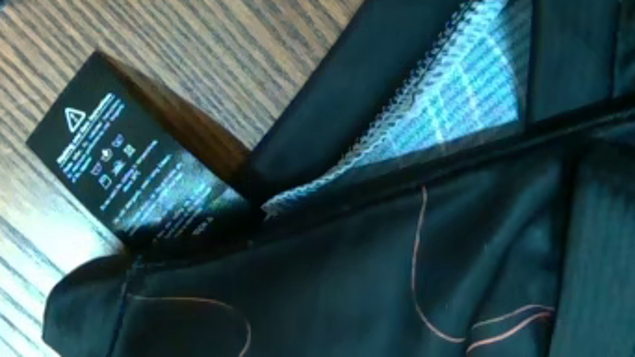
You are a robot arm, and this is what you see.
Which side of the image is free of the black tag located at [158, 198], left or right? right
To grab the black tag located at [158, 198], should the gripper move toward the left or right side of the image? left
